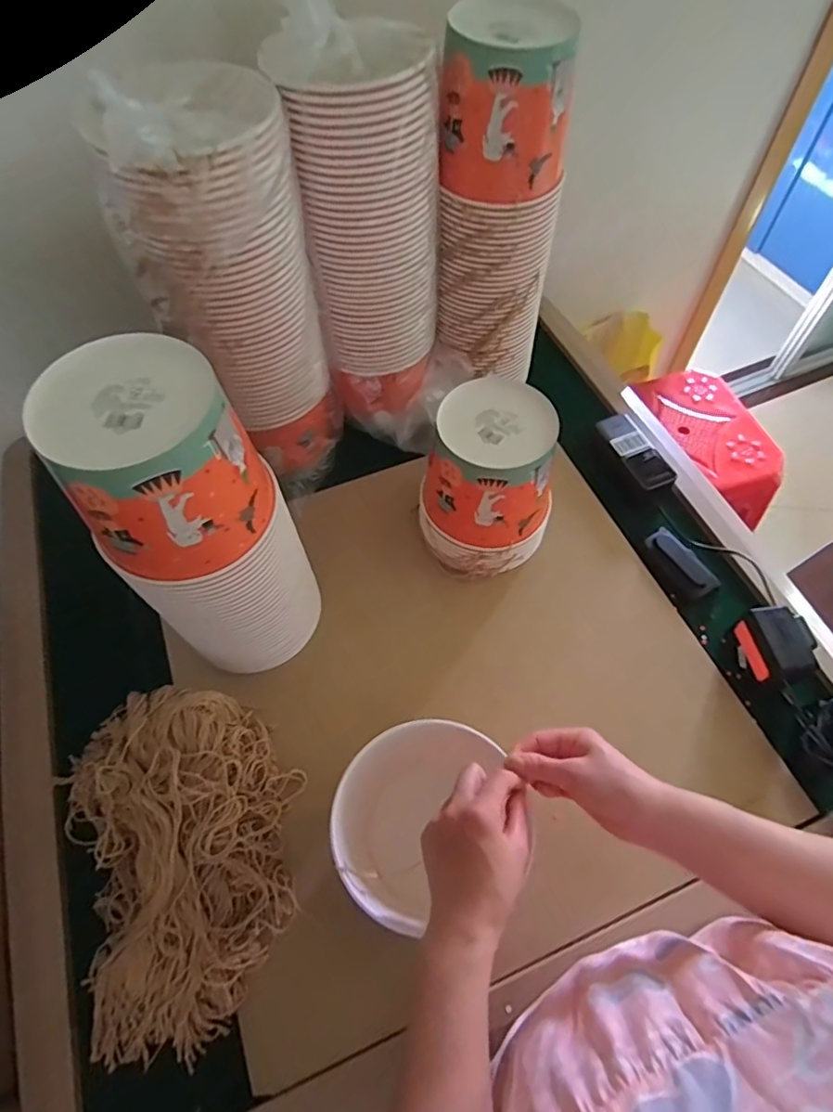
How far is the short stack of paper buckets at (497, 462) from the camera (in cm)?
67.2
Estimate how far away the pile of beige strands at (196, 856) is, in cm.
55.1
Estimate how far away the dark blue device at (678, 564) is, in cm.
71.8
